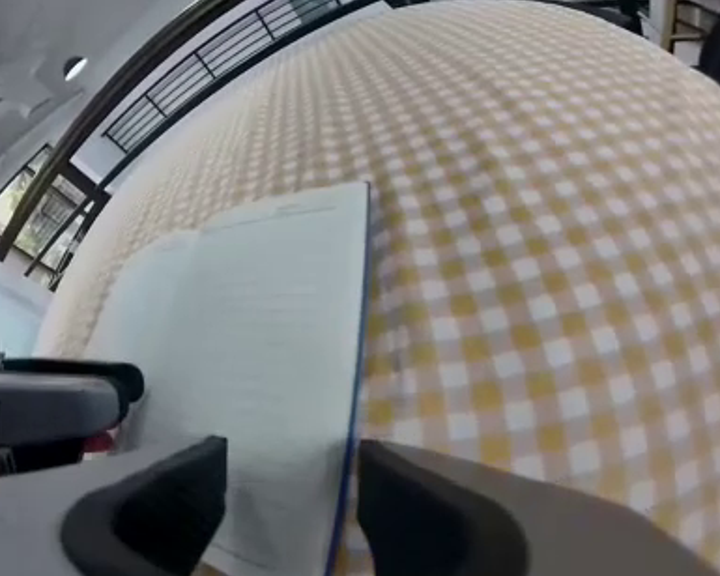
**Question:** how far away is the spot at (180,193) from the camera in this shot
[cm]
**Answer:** Around 30 cm.

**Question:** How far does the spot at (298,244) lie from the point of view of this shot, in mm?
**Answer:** About 161 mm from the camera.

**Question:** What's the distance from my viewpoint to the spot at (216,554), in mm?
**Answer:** 85 mm.

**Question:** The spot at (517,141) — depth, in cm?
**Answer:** That's 16 cm.

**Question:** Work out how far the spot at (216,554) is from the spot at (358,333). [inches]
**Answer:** Looks like 5 in.

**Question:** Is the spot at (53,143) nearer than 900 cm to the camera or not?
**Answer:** Yes

